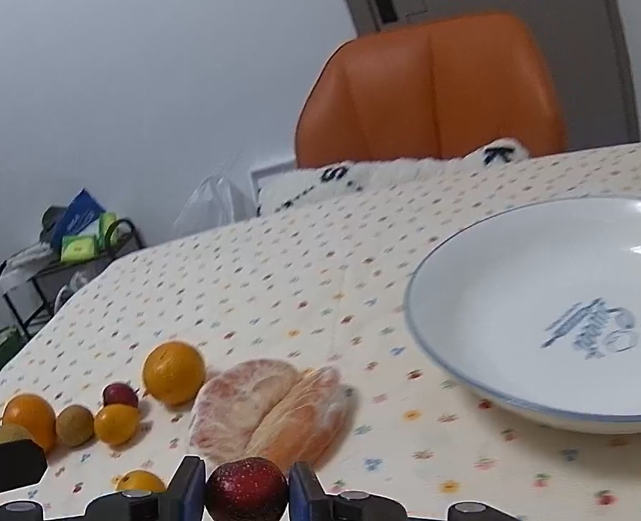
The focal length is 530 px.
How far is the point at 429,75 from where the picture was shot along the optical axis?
851 mm

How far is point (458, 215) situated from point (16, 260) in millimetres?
1909

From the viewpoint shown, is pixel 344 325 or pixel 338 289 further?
pixel 338 289

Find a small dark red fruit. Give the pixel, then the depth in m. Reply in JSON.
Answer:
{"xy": [246, 495], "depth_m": 0.114}

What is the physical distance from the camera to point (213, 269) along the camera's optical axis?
502 millimetres

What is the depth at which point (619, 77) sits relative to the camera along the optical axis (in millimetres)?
1540

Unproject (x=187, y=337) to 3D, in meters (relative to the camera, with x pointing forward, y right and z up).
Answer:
(0.393, -0.100, -0.057)

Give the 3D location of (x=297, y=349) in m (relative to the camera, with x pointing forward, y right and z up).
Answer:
(0.331, -0.014, -0.055)

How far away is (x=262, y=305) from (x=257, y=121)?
58.53 inches

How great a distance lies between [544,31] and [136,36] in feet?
4.45

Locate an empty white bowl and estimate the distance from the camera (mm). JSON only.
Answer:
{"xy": [594, 271], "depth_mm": 299}

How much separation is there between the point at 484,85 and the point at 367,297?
0.55 meters

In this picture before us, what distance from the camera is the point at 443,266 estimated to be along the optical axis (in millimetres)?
306

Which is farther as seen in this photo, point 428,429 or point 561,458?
point 428,429

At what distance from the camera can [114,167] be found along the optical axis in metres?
1.91

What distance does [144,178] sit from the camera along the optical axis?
1.92 meters

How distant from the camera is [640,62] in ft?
4.63

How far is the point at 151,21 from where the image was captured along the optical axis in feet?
5.46

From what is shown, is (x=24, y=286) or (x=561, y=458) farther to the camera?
(x=24, y=286)
